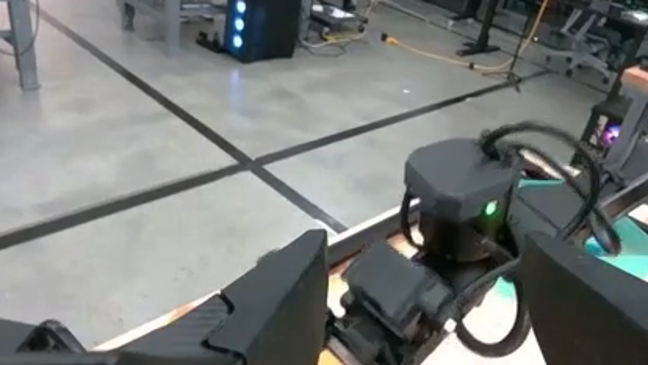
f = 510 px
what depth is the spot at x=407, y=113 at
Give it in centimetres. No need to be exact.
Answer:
316 cm
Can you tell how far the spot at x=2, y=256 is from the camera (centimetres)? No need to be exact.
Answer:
169 cm
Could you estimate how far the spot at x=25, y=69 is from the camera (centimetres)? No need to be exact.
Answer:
261 cm
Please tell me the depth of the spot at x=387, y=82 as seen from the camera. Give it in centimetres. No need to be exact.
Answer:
357 cm
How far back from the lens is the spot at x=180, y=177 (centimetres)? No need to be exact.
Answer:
219 cm
